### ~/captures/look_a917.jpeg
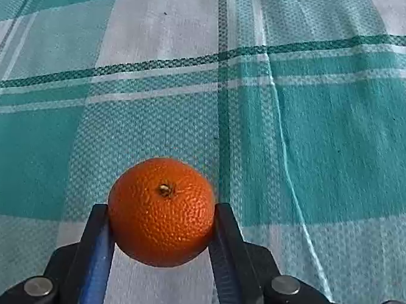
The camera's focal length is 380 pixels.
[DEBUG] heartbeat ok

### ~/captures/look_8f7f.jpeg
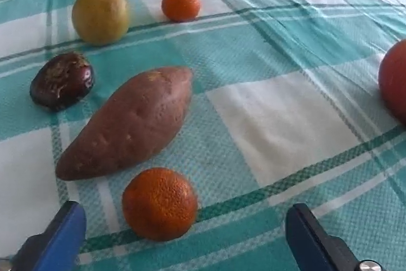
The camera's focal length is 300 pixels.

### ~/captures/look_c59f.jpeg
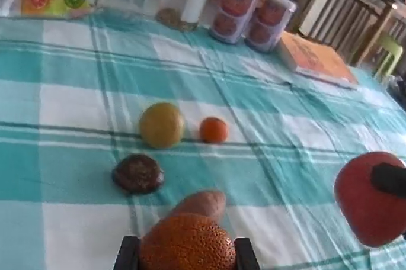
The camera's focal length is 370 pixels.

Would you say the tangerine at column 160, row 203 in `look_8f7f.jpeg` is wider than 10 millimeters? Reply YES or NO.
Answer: YES.
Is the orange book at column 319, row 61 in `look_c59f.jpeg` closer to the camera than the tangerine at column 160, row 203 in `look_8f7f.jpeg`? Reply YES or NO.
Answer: NO.
